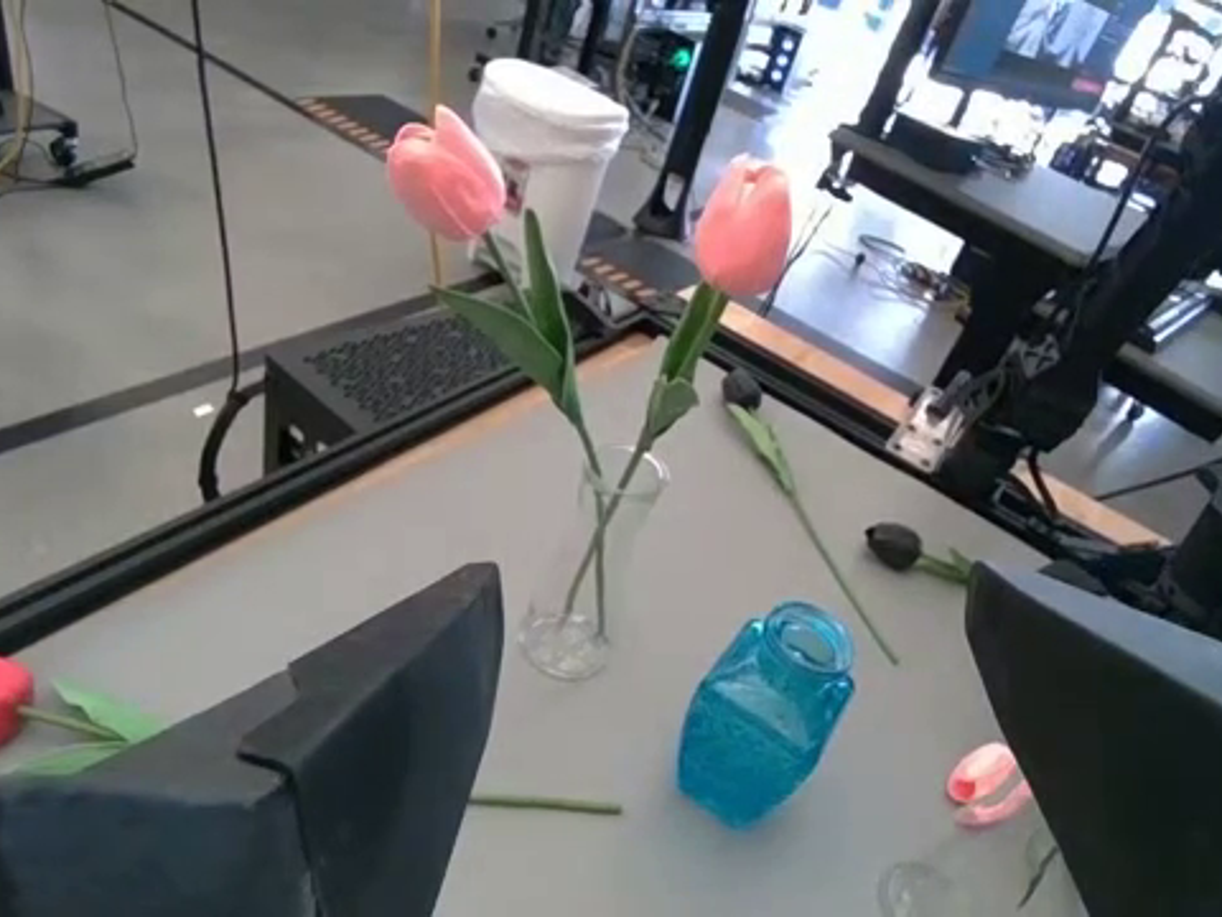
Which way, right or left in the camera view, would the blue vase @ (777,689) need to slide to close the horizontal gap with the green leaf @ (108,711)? Left
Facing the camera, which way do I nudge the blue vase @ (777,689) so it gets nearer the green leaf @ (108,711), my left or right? Right
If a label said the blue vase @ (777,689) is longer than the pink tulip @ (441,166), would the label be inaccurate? No
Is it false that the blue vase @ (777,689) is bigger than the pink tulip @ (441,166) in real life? No
